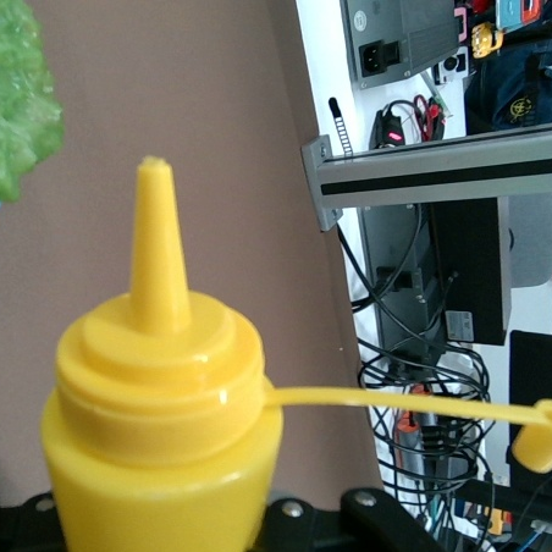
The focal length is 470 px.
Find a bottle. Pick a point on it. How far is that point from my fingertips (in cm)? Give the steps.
Where the fingertips would meet: pixel (176, 467), depth ≈ 16.4 cm
Bottle: pixel (161, 432), depth ≈ 7.9 cm
Ahead = object depth - fingertip depth = 7.9 - 16.4 = -8.5 cm
Right of the fingertips ≈ 0.3 cm
Down from the fingertips ≈ -3.7 cm
Total distance = sqrt(ahead^2 + right^2 + down^2) = sqrt((-8.5)^2 + 0.3^2 + (-3.7)^2) = 9.3 cm
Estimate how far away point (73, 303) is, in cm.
23.0
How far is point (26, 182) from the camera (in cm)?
20.7
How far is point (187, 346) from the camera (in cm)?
8.3
